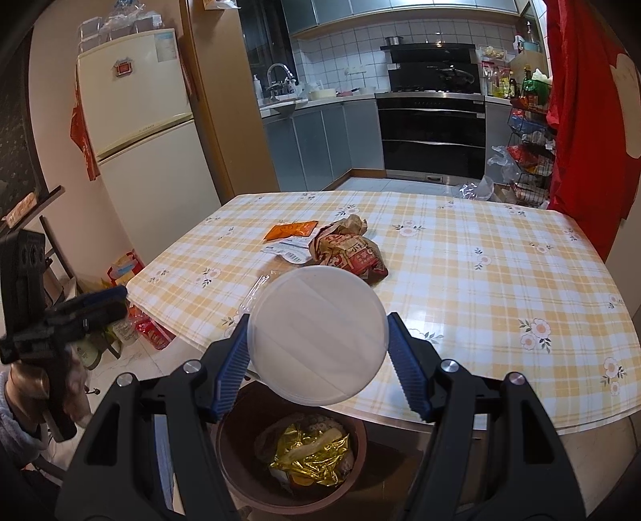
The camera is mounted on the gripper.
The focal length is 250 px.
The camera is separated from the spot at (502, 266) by 364 millimeters.
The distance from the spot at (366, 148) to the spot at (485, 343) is 2107 millimeters.
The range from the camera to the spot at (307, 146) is 1628 millimeters.
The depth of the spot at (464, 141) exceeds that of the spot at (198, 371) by 1475 millimeters.
